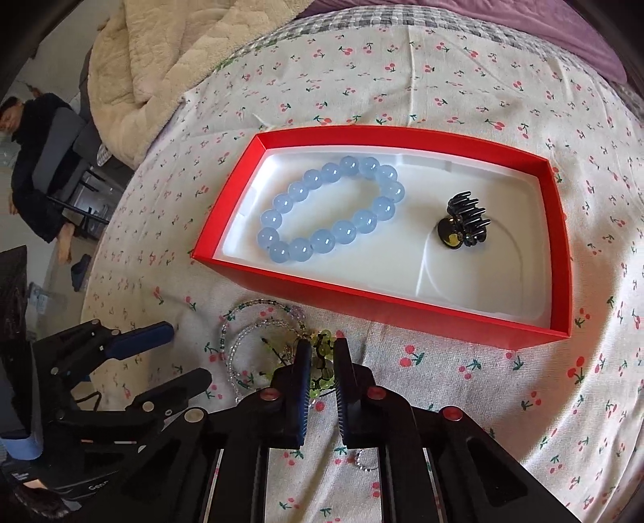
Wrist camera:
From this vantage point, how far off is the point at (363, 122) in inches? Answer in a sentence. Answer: The estimated depth of the point at (363, 122) from the camera is 7.2 inches.
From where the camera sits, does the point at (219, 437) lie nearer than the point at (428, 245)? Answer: yes
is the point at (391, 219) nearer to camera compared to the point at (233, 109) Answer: yes
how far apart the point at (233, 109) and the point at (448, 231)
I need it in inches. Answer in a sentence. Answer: Measured point to point, the point at (233, 109) and the point at (448, 231) are 11.0 inches apart.
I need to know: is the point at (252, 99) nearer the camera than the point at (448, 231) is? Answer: no
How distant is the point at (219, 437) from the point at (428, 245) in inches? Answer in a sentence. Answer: The point at (428, 245) and the point at (219, 437) sit about 4.5 inches from each other.
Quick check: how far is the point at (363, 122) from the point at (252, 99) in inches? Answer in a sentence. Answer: distance from the point at (363, 122) to the point at (252, 99) is roughly 5.7 inches
